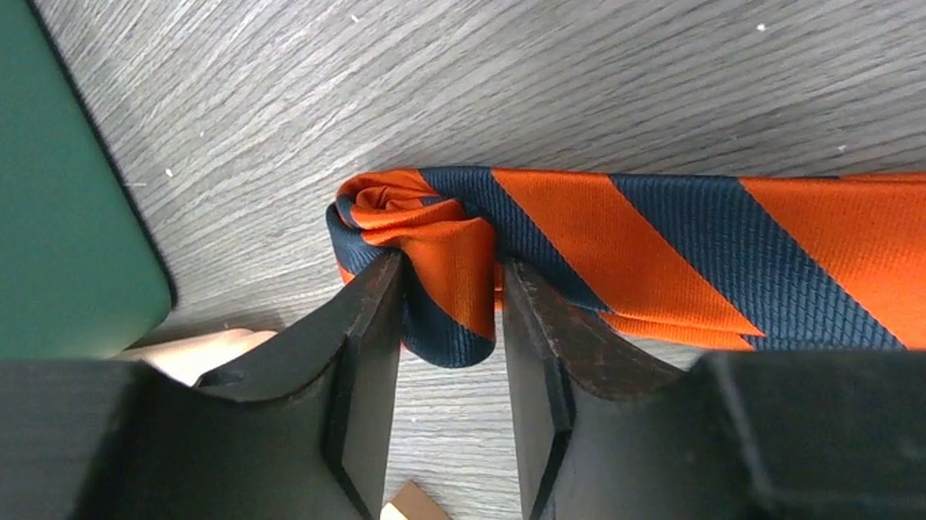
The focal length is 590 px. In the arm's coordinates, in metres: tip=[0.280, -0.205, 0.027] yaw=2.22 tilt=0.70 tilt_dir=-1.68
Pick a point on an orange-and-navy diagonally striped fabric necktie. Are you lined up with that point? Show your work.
Orange-and-navy diagonally striped fabric necktie: at (712, 261)
Spot straight below the gripper: (449, 267)
Error right in the picture: about 0.060 m
Error up in the picture: about 0.019 m
Picture right, in the arm's axes = (cos(yaw), sin(yaw)) = (cos(2.22), sin(2.22)) = (-0.605, 0.797)
Picture up, in the arm's axes = (-sin(yaw), cos(yaw)) = (-0.797, -0.605)
Move = error right * picture right + error up * picture up = 0.060 * (-0.605, 0.797) + 0.019 * (-0.797, -0.605) = (-0.051, 0.036) m
Target = tip + move = (0.280, -0.205) + (-0.051, 0.036) = (0.229, -0.169) m
Length of the move = sqrt((-0.051)^2 + 0.036^2) = 0.062 m
Lined up (within 0.02 m)? 0.062 >= 0.02, so no
